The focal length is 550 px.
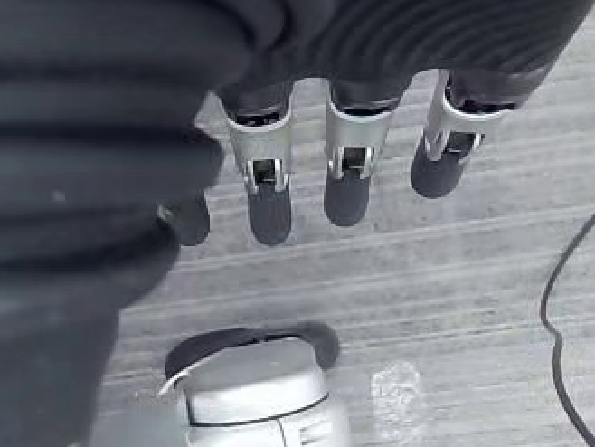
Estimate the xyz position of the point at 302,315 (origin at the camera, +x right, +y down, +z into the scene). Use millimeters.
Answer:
(7, 105, 616)

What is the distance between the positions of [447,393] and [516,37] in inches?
23.08

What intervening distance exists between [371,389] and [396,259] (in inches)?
5.89

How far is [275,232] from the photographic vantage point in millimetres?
228

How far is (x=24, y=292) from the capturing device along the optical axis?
1.92 inches

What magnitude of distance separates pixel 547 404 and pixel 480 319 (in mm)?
122

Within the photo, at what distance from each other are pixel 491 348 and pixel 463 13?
0.60 metres

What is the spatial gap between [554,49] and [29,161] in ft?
0.32

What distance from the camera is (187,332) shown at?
0.60m

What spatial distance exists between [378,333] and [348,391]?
7.4 cm

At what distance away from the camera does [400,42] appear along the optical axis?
94 millimetres

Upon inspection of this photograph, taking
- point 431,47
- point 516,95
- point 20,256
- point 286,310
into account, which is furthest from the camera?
point 286,310

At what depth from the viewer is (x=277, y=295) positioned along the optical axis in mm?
615

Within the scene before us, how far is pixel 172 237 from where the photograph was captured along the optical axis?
6.6 cm

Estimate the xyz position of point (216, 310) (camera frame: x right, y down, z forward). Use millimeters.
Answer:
(-91, 98, 608)

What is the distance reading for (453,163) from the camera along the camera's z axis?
19.0 cm

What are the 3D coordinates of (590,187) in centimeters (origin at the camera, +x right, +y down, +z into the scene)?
(31.4, -3.4, 65.4)

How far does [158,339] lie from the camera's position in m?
0.60

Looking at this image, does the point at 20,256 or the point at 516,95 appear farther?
the point at 516,95

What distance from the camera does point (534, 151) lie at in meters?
0.65

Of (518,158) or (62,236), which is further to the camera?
(518,158)

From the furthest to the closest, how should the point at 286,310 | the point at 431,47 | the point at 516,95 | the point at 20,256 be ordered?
the point at 286,310 → the point at 516,95 → the point at 431,47 → the point at 20,256

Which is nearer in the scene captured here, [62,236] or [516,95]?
[62,236]
